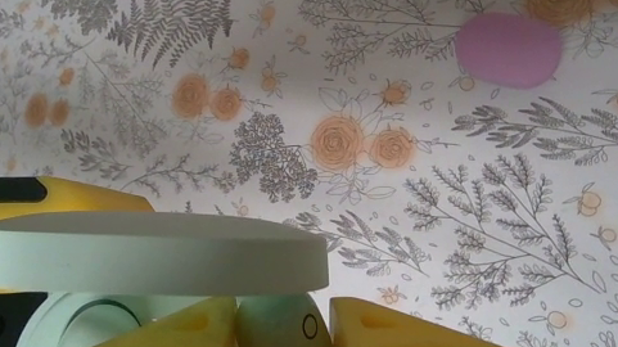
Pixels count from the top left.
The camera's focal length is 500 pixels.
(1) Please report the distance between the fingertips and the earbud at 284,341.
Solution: 0.010 m
